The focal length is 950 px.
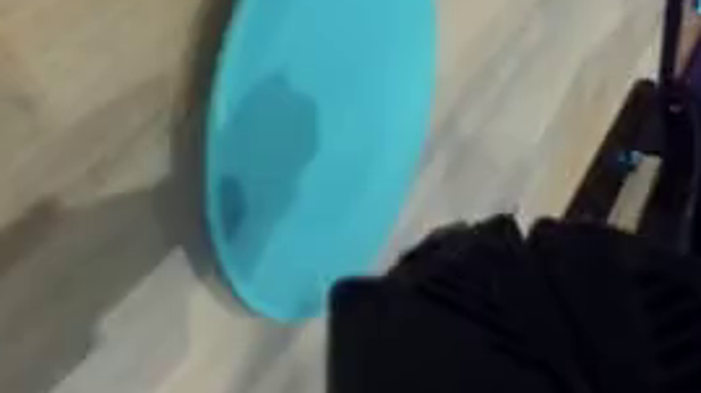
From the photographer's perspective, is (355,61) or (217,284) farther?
(355,61)

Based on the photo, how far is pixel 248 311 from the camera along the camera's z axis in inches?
9.58

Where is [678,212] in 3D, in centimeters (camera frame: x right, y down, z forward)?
(18.5, 0.9, 54.6)

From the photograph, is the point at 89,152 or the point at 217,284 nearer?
the point at 89,152

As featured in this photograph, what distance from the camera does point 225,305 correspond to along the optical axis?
233 millimetres

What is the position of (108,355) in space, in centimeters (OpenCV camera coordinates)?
(-5.1, 3.3, 19.6)

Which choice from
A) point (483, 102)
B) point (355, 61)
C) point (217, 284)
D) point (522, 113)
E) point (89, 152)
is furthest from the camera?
point (522, 113)

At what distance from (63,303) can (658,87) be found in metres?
0.502

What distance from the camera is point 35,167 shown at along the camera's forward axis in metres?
0.166

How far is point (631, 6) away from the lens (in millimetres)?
545

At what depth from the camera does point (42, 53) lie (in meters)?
0.161

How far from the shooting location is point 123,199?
0.189m

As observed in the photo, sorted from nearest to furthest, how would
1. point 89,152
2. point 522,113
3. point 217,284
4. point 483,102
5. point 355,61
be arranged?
point 89,152
point 217,284
point 355,61
point 483,102
point 522,113

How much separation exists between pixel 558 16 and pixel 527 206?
0.291 ft

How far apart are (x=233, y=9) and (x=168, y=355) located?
0.261ft

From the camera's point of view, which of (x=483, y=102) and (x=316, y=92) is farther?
(x=483, y=102)

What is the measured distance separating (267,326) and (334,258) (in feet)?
0.088

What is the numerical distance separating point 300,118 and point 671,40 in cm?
148.8

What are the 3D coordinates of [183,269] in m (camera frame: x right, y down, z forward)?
(-0.038, 0.016, 0.213)

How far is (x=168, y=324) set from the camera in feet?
0.699

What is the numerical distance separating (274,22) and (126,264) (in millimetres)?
64

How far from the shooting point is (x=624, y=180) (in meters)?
0.564

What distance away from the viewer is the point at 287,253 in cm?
24.2
